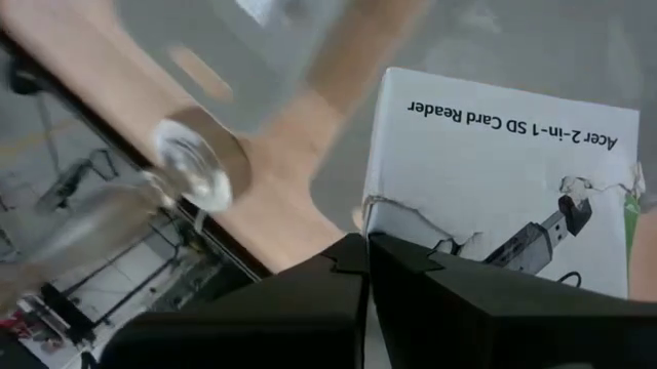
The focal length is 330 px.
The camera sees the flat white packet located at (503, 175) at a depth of 4 inches.
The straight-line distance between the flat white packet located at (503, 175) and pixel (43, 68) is 26 inches.
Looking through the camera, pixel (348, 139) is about 11 inches away.
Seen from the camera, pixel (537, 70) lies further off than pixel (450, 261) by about 5 inches.
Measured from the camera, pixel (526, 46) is 7 inches away.
